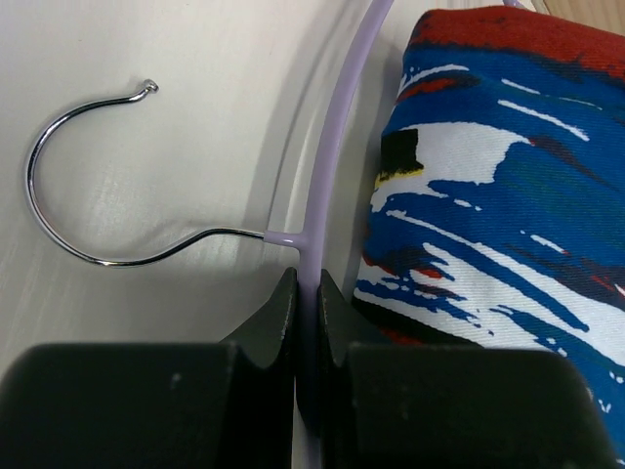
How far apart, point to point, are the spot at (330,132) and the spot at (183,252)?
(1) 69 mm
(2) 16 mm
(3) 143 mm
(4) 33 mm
1
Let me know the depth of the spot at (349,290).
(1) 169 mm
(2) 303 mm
1
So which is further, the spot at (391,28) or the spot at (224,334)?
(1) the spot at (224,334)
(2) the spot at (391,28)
2
